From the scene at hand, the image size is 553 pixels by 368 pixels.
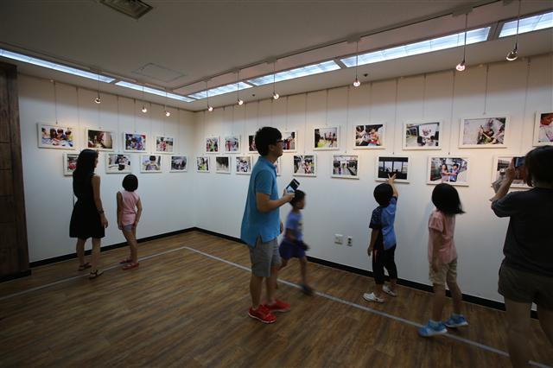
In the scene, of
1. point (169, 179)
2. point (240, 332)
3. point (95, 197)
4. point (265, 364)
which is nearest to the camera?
point (265, 364)

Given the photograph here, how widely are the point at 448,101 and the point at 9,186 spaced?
587 centimetres

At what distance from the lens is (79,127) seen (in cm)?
424

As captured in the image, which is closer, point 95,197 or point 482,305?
point 482,305

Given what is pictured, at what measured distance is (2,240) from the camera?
10.8ft

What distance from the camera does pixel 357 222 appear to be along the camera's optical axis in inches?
147

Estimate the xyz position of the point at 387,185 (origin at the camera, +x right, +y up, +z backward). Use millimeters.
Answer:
(1348, -16, -2986)

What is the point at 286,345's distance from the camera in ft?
7.32

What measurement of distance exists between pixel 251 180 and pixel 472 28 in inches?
94.7

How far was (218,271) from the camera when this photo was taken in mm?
3779

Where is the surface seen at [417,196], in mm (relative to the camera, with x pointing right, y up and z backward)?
(1887, -167, -3285)

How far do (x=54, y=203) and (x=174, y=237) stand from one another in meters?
2.22

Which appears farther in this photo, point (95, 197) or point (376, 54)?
point (95, 197)

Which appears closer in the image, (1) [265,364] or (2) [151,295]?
(1) [265,364]

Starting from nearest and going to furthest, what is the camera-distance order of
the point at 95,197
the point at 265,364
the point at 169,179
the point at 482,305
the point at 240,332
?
the point at 265,364 < the point at 240,332 < the point at 482,305 < the point at 95,197 < the point at 169,179

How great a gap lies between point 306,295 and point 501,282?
202cm

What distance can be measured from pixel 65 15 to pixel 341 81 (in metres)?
3.18

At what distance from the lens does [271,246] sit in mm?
2422

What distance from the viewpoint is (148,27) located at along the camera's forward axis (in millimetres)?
2344

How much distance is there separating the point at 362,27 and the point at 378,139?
166 centimetres

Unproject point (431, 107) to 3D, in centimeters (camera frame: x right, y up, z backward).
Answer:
(202, 99, -320)

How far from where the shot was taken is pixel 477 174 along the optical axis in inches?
116

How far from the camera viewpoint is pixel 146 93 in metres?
4.54
